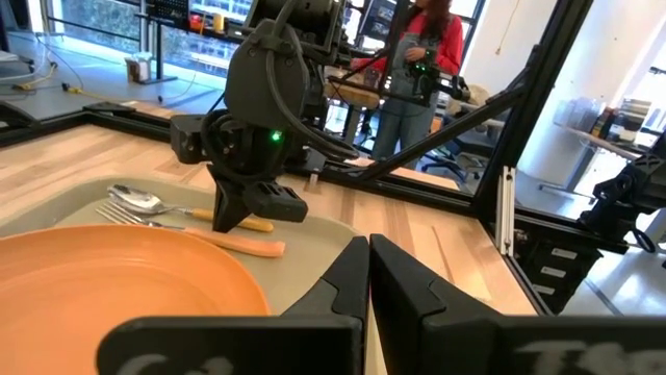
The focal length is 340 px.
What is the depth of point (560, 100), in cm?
344.7
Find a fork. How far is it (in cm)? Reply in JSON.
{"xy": [269, 249], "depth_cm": 37.4}
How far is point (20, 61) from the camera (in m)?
3.061
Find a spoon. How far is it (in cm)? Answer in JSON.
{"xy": [142, 202], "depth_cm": 40.1}
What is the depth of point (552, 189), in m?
3.693
